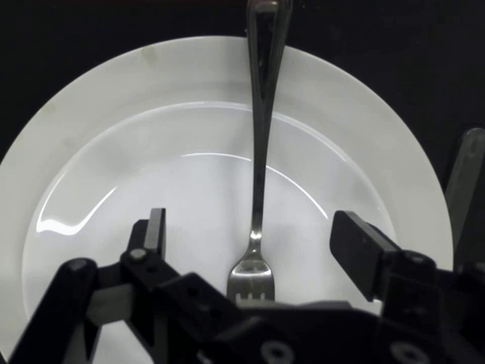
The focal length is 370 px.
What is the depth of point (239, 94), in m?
0.18
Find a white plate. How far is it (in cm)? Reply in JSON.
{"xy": [104, 95], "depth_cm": 18.1}
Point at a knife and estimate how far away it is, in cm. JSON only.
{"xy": [466, 176], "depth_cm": 19.9}
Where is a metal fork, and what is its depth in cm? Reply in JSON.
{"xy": [259, 166], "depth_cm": 18.2}
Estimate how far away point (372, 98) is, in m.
0.17
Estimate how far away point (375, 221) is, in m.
0.18
